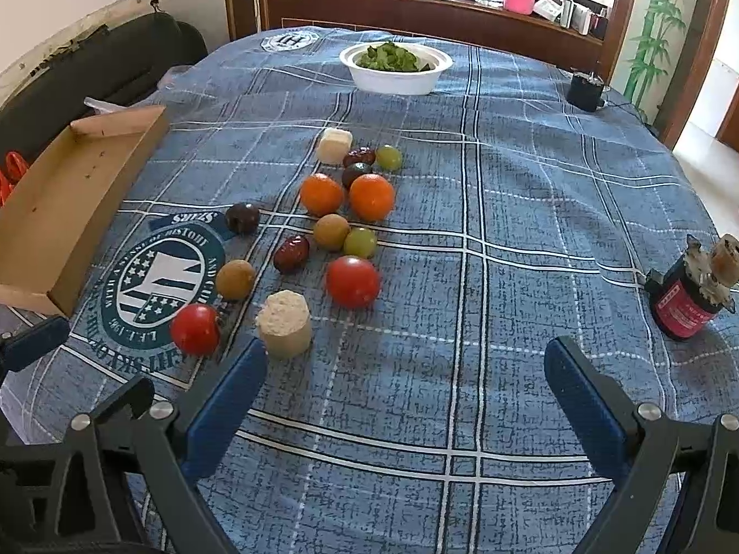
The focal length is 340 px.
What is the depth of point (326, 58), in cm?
52.4
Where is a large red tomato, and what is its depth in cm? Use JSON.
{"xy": [352, 278], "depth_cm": 19.6}
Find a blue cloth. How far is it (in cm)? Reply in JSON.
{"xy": [413, 456], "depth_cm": 14.8}
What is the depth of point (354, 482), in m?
0.14
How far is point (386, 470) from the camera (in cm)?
14.2
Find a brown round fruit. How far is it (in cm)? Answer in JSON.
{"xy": [294, 251], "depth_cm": 21.7}
